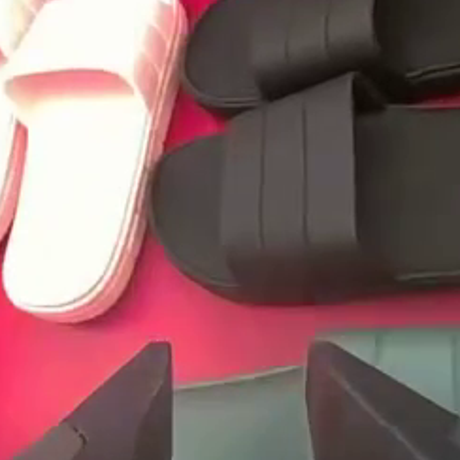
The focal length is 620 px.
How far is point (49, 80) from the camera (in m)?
0.370
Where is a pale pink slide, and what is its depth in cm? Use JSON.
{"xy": [91, 82], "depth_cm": 36.2}
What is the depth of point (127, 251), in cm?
33.9
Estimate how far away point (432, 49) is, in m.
0.280
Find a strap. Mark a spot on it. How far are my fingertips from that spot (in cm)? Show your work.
Where the fingertips would meet: pixel (250, 361), depth: about 10.9 cm
Strap: pixel (289, 193), depth: about 26.5 cm
Ahead = object depth - fingertip depth = 26.5 - 10.9 = 15.6 cm
Right of the fingertips: about 3.2 cm
Down from the fingertips: about -4.6 cm
Straight-line distance = sqrt(ahead^2 + right^2 + down^2) = sqrt(15.6^2 + 3.2^2 + (-4.6)^2) = 16.6 cm
